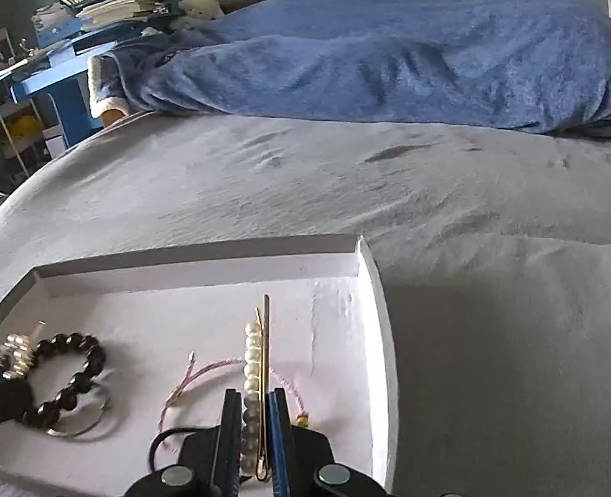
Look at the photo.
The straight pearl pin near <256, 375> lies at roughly 0.12 metres from the camera.
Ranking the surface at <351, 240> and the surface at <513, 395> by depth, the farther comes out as the surface at <351, 240>.
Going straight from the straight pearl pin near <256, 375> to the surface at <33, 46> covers 2.21 metres.
